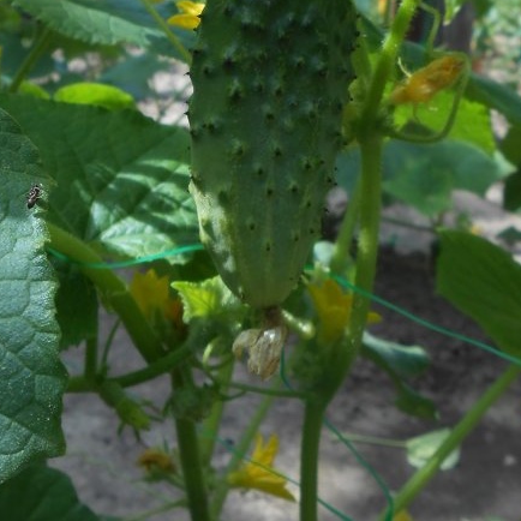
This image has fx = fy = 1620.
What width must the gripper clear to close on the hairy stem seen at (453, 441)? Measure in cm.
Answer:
The real-world width of the hairy stem seen at (453, 441) is close to 0.5 centimetres.
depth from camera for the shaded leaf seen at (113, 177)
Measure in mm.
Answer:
The shaded leaf seen at (113, 177) is at a depth of 464 millimetres.
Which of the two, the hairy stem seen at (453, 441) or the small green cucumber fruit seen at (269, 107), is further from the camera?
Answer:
Comparing the hairy stem seen at (453, 441) with the small green cucumber fruit seen at (269, 107), the object at greater depth is the hairy stem.
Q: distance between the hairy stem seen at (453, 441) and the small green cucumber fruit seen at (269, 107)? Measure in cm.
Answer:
Taking depth into account, the hairy stem seen at (453, 441) and the small green cucumber fruit seen at (269, 107) are 22.3 centimetres apart.
